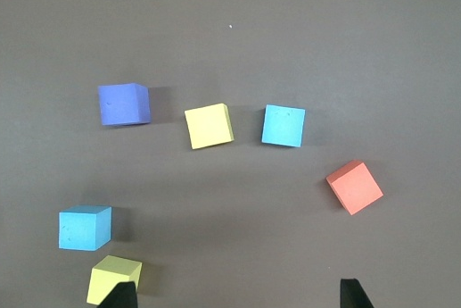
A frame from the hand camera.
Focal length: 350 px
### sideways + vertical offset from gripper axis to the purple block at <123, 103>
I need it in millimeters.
In the plane perpendicular to the gripper's axis, the tool must move to align with the purple block at <123, 103> by 198 mm left and 104 mm up.

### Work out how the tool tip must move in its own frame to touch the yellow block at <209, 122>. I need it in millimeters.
In the end effector's own frame, reaching the yellow block at <209, 122> takes a move of 67 mm left, 74 mm up and 382 mm forward.

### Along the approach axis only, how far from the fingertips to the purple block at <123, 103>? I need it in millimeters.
Projected onto the approach axis, the distance from the fingertips to the purple block at <123, 103> comes to 382 mm.

